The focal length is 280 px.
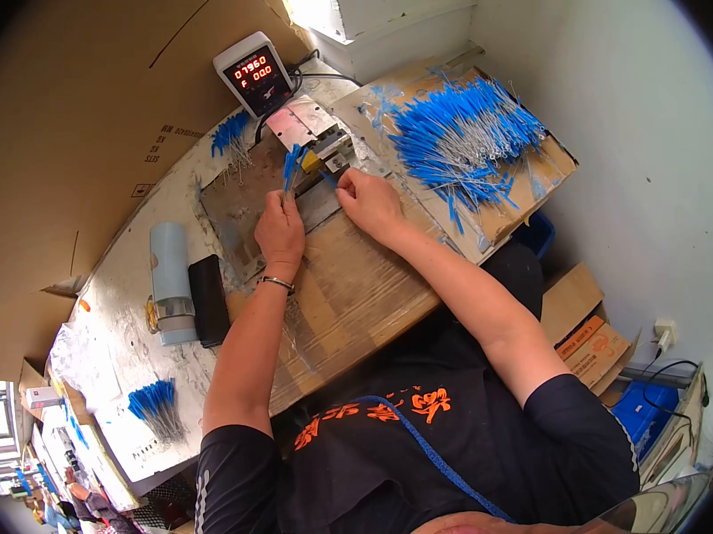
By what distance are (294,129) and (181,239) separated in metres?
0.30

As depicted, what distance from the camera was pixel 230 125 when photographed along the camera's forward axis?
18.80 inches

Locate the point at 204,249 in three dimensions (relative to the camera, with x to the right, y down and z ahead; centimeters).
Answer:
(-29.7, -3.6, 47.7)

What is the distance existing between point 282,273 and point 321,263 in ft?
0.24

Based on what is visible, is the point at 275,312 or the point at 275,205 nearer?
the point at 275,312

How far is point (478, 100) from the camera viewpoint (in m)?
0.37

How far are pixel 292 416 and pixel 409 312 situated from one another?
0.907 feet

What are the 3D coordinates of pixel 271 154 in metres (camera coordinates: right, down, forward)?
(-0.160, -0.214, 0.474)

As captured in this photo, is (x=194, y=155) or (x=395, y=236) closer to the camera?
(x=395, y=236)

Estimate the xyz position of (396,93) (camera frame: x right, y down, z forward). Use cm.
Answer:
(8.1, -34.9, 46.9)

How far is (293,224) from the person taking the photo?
395 mm

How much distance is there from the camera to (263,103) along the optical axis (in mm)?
465

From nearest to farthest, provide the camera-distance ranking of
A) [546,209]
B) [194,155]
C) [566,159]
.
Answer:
[566,159] < [194,155] < [546,209]

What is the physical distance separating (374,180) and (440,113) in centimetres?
18.6

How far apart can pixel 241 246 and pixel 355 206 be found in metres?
0.22

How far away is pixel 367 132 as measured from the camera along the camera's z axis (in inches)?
18.02

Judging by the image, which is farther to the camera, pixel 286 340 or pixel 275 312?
pixel 286 340

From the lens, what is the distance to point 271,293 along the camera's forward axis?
358 mm

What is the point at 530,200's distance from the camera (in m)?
0.41

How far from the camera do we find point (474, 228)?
0.41m

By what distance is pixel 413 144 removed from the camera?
0.42 metres

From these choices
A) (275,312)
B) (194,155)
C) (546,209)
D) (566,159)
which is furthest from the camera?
(546,209)

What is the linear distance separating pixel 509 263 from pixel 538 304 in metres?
0.09
